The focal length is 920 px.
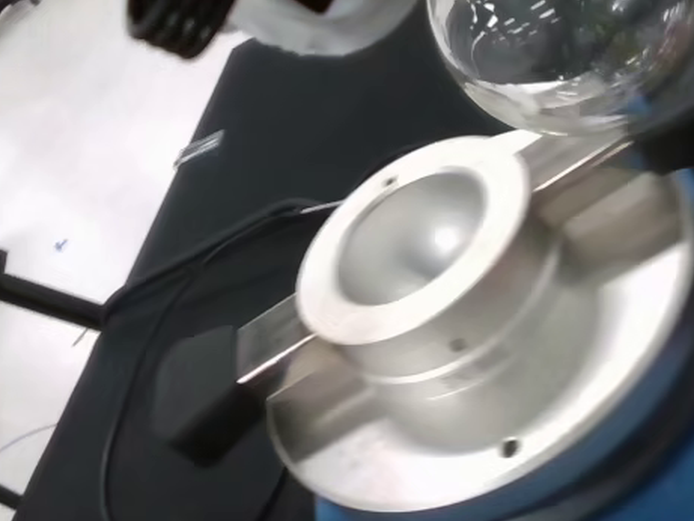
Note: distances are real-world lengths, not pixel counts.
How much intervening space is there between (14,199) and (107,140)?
1.385 feet

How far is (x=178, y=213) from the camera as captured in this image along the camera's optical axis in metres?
0.676

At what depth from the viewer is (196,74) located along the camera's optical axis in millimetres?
3056

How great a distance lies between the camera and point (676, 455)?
23.2 centimetres

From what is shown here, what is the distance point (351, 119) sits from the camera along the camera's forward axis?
0.610 m

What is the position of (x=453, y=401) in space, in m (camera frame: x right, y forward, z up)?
(0.029, 0.246, -0.038)

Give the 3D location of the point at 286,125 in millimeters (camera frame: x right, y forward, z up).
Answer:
(-43, 664, 96)

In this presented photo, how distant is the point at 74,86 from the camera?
12.225ft

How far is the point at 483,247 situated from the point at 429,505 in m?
0.067

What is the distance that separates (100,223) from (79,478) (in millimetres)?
2274

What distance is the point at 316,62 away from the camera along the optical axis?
2.323 ft

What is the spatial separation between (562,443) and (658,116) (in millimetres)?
86

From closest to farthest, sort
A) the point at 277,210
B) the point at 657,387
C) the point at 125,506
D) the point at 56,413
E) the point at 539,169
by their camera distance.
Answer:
the point at 657,387, the point at 539,169, the point at 125,506, the point at 277,210, the point at 56,413

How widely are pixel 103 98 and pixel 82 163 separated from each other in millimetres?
402

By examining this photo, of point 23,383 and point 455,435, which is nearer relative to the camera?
point 455,435

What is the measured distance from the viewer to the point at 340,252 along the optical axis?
28.0cm

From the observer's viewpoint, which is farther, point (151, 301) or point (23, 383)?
point (23, 383)

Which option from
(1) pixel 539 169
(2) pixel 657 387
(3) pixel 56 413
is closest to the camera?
(2) pixel 657 387

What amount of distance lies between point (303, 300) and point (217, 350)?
0.036 metres

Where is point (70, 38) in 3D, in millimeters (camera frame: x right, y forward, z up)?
(-1225, 4218, 986)

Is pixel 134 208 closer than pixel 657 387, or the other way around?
pixel 657 387

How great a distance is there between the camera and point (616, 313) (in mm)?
234

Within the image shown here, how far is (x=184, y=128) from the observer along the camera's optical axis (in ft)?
9.258
